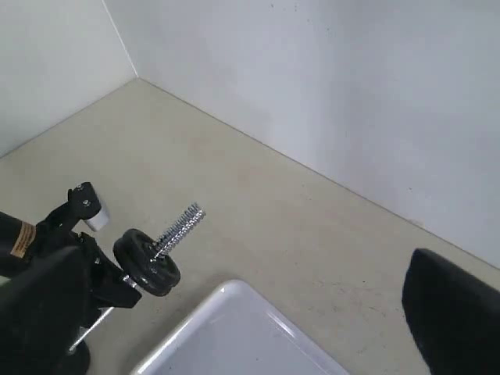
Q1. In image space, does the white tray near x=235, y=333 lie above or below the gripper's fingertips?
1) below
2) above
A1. 1)

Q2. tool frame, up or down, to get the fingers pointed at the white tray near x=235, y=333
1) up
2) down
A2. 2)

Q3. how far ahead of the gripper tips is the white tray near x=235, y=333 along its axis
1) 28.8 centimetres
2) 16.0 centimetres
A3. 1)

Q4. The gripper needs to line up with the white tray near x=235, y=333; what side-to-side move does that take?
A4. 1.3 centimetres left

